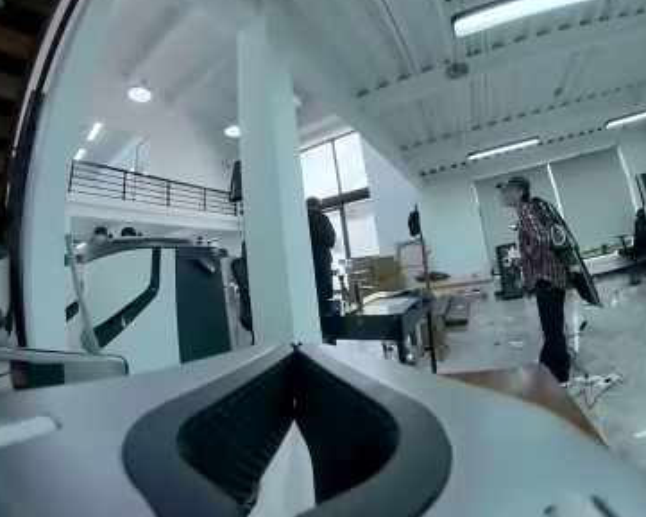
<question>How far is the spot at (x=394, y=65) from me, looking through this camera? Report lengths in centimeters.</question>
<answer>214.9</answer>
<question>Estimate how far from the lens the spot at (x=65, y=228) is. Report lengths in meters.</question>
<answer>0.580</answer>
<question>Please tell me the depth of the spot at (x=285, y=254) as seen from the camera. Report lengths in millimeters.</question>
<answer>1122</answer>
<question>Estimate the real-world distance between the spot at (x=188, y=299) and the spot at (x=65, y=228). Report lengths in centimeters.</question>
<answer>65.3</answer>
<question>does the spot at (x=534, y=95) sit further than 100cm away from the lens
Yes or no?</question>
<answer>Yes.</answer>
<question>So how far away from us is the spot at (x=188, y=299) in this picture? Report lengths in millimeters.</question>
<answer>1164</answer>
